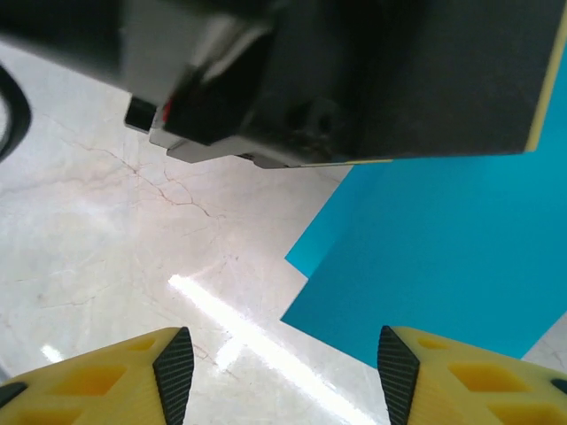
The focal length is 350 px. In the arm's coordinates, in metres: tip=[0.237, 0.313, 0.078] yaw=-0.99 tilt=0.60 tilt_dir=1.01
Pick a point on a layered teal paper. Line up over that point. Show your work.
Layered teal paper: at (452, 247)
Spot straight below the gripper: (325, 302)
Offset right in the image: about 0.053 m
Offset up in the image: about 0.025 m
Image right, in the arm's axes = (cos(yaw), sin(yaw)) = (cos(-0.99), sin(-0.99)) = (0.549, -0.836)
Image up, in the arm's axes = (-sin(yaw), cos(yaw)) = (0.836, 0.549)
Move = offset right * image right + offset up * image up = 0.053 * (0.549, -0.836) + 0.025 * (0.836, 0.549) = (0.050, -0.031) m
New position = tip + move = (0.237, 0.313) + (0.050, -0.031) = (0.287, 0.282) m
Length of the move = sqrt(0.050^2 + (-0.031)^2) = 0.059 m
Lined up before moving (within 0.02 m)? 0.059 >= 0.02, so no
